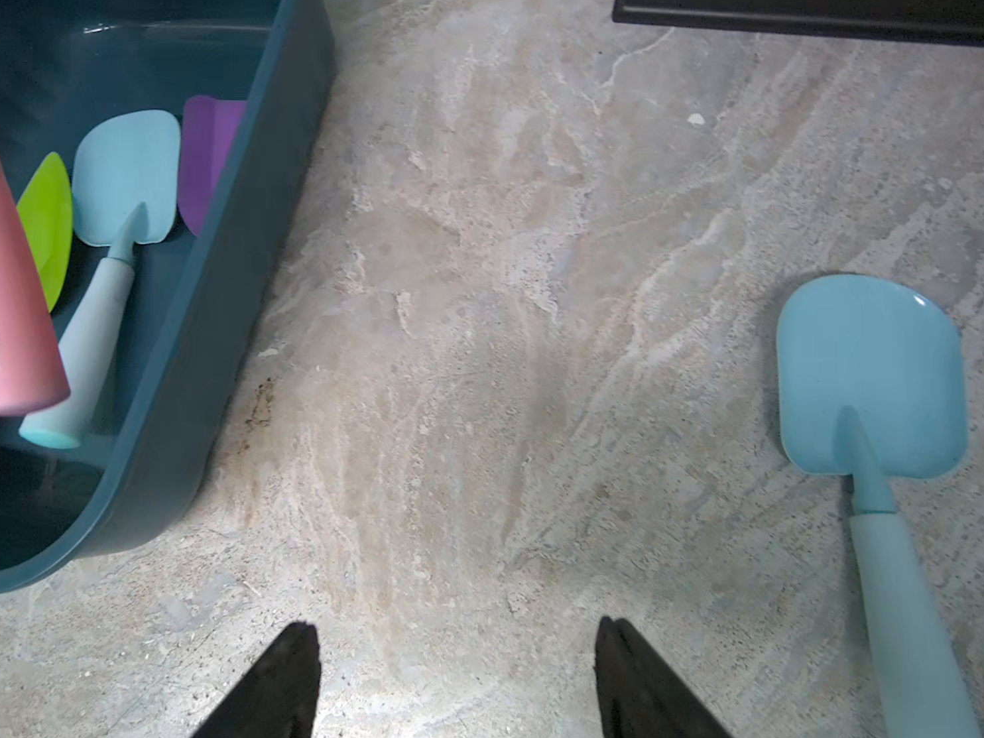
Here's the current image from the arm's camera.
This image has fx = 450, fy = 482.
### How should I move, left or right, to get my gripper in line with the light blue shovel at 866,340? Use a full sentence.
With respect to the fingers, the light blue shovel at 866,340 is located on the right.

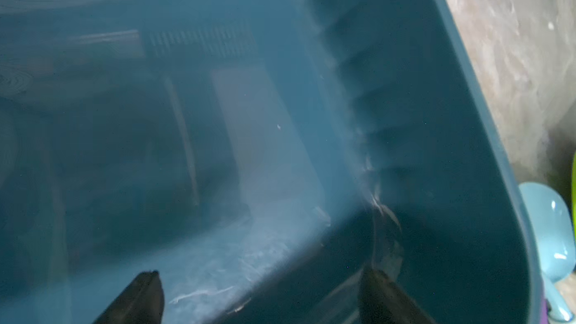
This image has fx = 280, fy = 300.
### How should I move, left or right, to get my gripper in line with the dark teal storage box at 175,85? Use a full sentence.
With respect to the fingers, the dark teal storage box at 175,85 is located on the left.

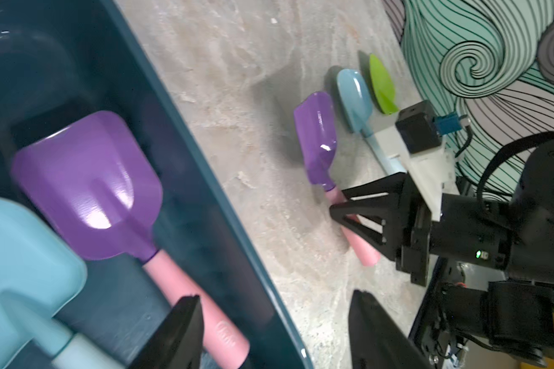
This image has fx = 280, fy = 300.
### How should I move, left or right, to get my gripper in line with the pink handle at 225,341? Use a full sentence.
With respect to the fingers, the pink handle at 225,341 is located on the left.

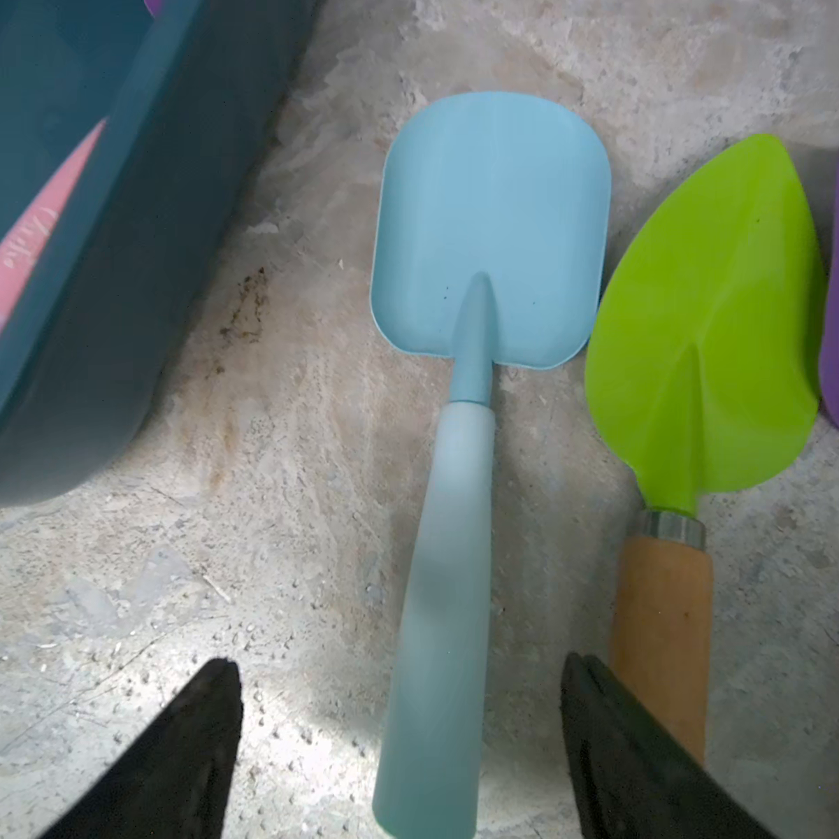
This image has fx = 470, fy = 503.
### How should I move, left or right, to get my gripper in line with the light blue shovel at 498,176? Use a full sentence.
With respect to the fingers, the light blue shovel at 498,176 is located on the right.

